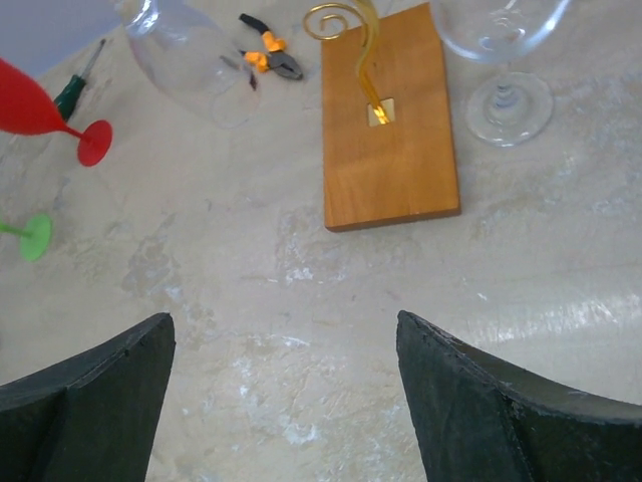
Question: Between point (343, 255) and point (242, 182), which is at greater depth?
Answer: Point (242, 182).

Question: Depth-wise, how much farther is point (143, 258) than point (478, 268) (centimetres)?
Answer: 15.8 centimetres.

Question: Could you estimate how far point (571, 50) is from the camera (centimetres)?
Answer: 38.0 centimetres.

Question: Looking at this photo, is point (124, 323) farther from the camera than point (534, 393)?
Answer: Yes.

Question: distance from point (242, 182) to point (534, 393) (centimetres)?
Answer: 43.9 centimetres.

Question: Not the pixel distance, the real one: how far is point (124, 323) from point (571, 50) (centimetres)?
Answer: 53.5 centimetres.

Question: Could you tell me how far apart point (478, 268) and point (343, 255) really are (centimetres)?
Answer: 12.0 centimetres.

